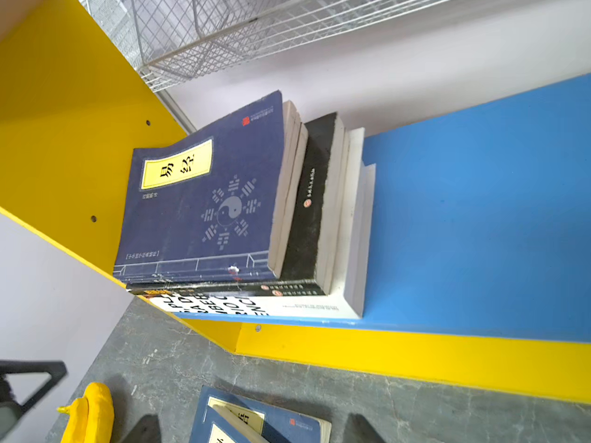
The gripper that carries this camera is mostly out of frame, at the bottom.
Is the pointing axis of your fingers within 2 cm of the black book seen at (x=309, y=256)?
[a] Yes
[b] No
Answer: [b] No
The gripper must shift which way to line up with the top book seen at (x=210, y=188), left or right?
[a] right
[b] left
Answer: [b] left
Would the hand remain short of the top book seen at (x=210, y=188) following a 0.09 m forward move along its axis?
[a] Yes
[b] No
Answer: [a] Yes
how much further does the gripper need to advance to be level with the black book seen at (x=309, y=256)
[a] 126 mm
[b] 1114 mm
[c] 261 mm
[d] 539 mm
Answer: [a] 126 mm
